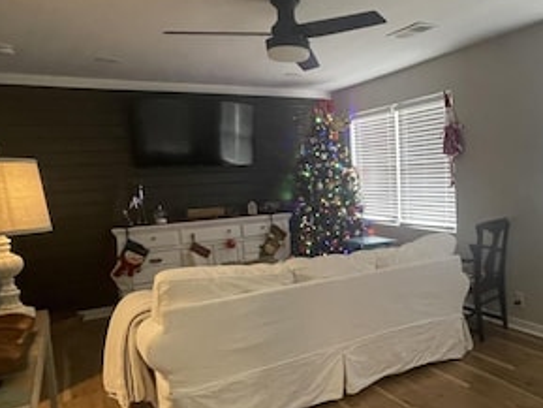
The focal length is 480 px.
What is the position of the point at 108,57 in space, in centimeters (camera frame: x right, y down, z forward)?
(-137, -132, 492)

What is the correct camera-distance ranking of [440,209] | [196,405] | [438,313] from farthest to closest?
[440,209] → [438,313] → [196,405]

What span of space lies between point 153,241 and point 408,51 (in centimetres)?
343

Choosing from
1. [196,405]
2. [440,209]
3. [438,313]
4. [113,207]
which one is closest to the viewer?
[196,405]

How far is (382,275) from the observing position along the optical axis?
303 cm

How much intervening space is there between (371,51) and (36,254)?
13.2 feet

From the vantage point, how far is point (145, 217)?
608 centimetres

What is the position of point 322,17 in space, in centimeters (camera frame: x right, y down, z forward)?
(40, -132, 345)

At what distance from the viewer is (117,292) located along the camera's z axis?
5909 mm

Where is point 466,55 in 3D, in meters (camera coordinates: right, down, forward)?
(1.81, -1.38, 4.15)

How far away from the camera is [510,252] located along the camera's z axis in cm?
378

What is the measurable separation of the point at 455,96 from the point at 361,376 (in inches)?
110

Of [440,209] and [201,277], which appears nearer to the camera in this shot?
[201,277]

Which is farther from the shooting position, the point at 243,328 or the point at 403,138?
the point at 403,138

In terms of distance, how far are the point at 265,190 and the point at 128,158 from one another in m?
1.65

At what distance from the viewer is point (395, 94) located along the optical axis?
5.27 m

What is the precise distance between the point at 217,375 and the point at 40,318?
0.86 metres

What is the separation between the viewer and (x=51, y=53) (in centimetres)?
482

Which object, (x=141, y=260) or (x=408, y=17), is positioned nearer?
(x=408, y=17)

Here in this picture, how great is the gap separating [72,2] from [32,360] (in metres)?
2.50

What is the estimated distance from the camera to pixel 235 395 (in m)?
2.70

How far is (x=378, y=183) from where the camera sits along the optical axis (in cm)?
586

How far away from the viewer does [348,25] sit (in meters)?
2.89
